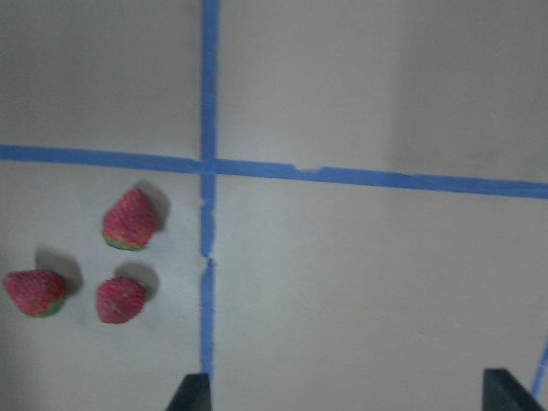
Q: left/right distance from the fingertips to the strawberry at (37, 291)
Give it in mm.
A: About 202 millimetres left, I think.
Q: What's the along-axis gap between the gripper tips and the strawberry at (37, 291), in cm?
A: 14.5 centimetres forward.
